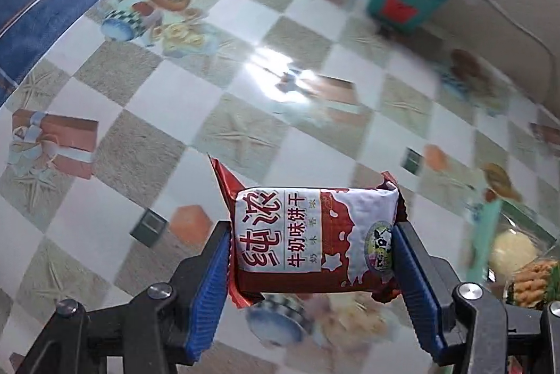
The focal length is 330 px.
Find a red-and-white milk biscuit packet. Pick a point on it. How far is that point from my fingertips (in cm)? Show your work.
Where the fingertips would meet: at (310, 230), depth ≈ 13.1 cm
Red-and-white milk biscuit packet: at (296, 239), depth ≈ 10.3 cm
Forward = object depth − fingertip depth = 10.3 − 13.1 = -2.8 cm
Right of the fingertips ≈ -0.4 cm
Down from the fingertips ≈ -0.4 cm
Distance = √(forward² + right² + down²) = √((-2.8)² + (-0.4)² + (-0.4)²) = 2.9 cm
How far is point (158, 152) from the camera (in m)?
0.231
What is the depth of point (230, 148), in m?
0.253
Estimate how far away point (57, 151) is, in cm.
19.9
